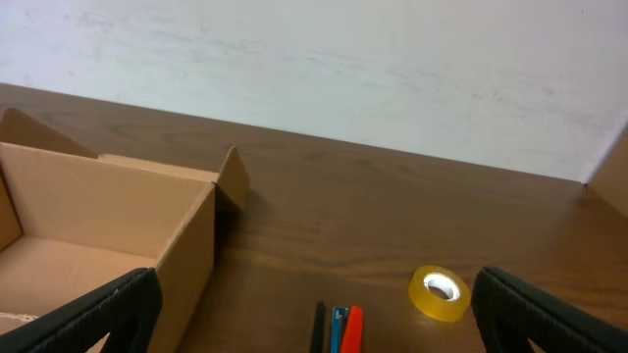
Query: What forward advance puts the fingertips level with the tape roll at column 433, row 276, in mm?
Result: 184
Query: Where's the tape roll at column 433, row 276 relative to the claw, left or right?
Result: right
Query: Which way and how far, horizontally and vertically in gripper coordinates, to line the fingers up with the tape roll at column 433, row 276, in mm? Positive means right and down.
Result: 125, 160
